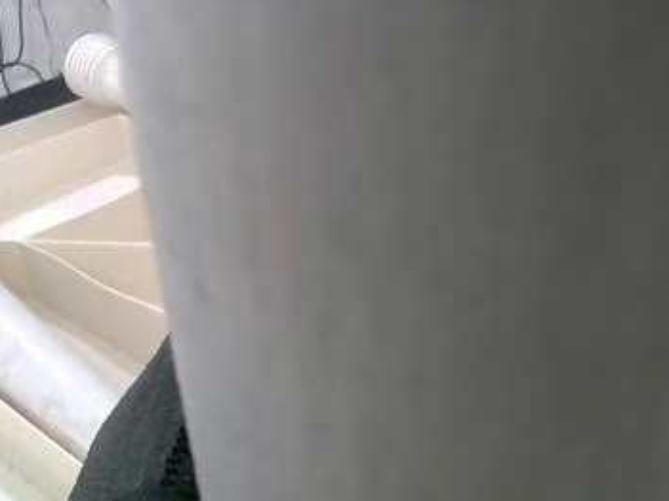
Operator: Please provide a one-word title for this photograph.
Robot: Obstructed
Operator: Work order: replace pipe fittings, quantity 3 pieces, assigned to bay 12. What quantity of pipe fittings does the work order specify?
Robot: 3 pieces
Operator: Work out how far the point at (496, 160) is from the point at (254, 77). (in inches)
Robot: approximately 0.6 inches
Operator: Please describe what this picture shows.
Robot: A blurry, smooth grey surface fills most of the frame, while cream-coloured moulded shapes, a ribbed white cylindrical part and a dark textured object are visible along the left side.
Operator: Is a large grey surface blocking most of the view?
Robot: Yes, it is.
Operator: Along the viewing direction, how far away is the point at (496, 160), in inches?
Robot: approximately 1.9 inches
